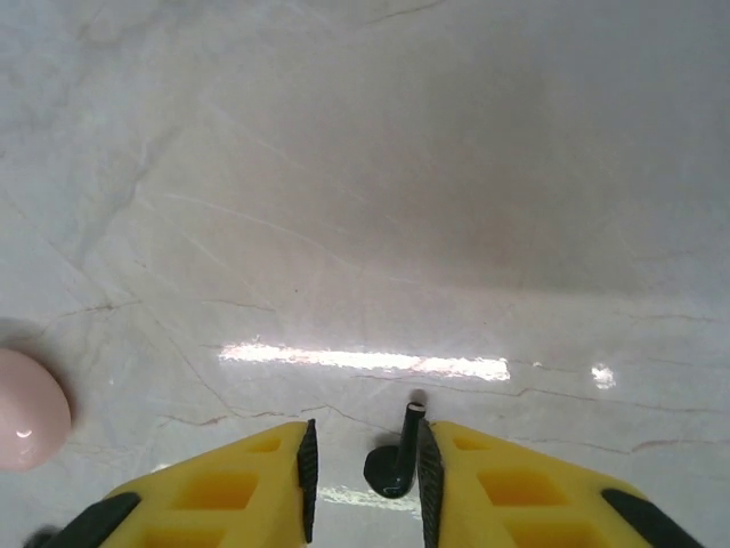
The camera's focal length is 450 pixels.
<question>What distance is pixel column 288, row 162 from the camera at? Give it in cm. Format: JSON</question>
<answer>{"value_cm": 12.1}</answer>
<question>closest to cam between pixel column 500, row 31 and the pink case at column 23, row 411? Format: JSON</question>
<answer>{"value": "pixel column 500, row 31"}</answer>
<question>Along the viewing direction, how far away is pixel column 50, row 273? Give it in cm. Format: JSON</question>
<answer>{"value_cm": 15.5}</answer>
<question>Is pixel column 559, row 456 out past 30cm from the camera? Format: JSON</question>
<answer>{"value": false}</answer>
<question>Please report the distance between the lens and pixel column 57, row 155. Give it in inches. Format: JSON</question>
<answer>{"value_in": 5.4}</answer>
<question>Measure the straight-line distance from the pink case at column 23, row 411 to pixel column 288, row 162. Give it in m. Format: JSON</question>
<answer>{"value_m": 0.132}</answer>
